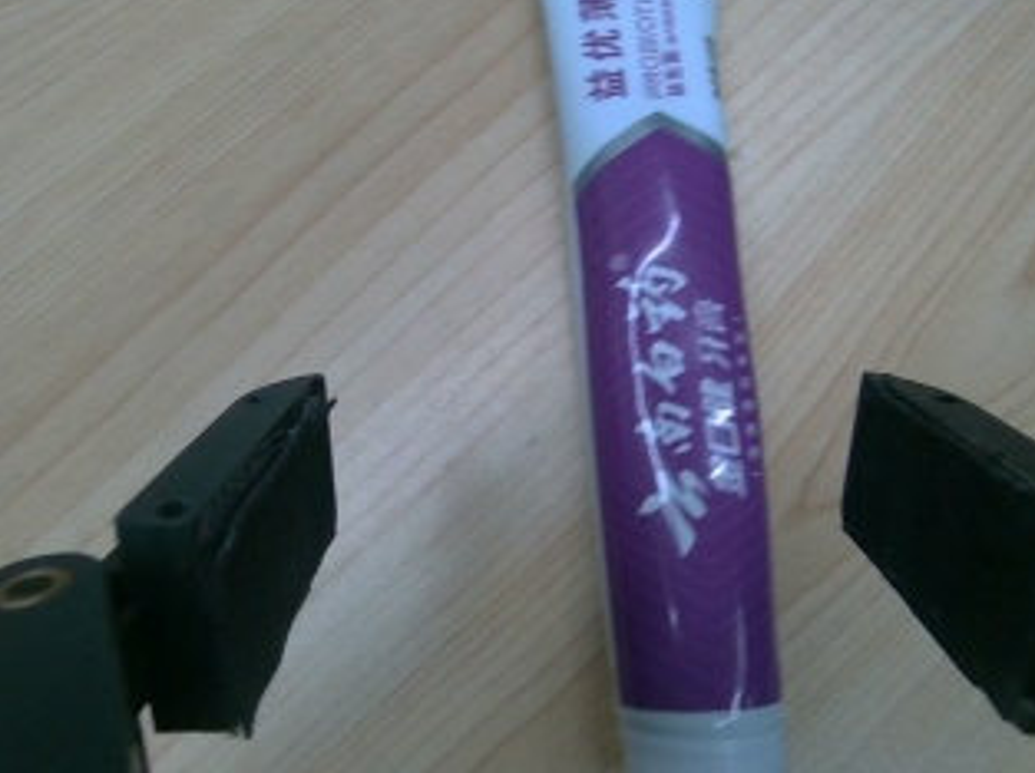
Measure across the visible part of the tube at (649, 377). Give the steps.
True span ≈ 3.1 cm
Opposite edges: (590, 384), (751, 366)
Span in pixels = √((751 − 590)² + (384 − 366)²) = 162 px
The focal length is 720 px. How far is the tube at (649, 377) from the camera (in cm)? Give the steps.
Depth = focal length × true span ÷ span in pixels = 720 × 3.1 ÷ 162 = 13.8 cm
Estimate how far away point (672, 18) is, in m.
0.153
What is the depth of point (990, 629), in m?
0.074
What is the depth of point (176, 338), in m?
0.166
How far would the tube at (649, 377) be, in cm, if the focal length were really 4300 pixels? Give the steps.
Depth = focal length × true span ÷ span in pixels = 4300 × 3.1 ÷ 162 = 82.3 cm
